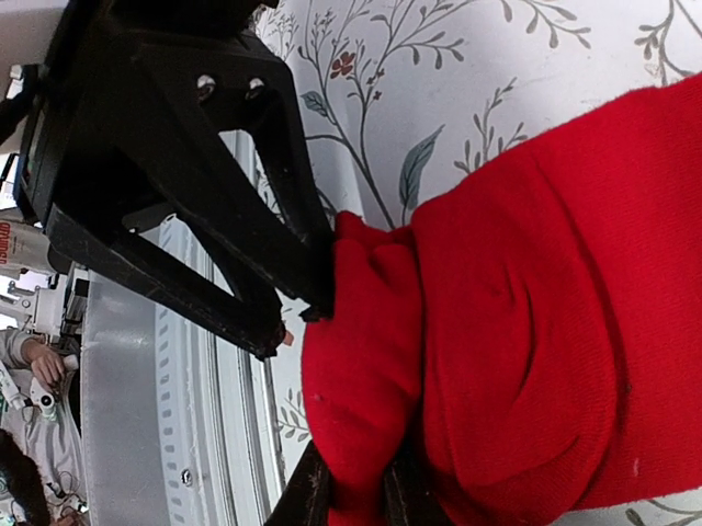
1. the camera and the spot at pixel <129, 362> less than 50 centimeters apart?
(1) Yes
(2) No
1
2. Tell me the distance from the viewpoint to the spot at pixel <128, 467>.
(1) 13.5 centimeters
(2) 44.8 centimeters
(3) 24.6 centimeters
3
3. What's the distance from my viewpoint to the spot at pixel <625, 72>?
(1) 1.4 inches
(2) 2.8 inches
2
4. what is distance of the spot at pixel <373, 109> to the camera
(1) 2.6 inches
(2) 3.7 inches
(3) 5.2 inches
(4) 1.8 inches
3
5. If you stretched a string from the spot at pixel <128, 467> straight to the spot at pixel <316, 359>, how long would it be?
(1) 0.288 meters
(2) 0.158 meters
1
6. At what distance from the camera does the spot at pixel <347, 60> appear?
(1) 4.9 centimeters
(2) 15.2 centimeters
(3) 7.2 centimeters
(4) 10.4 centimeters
2
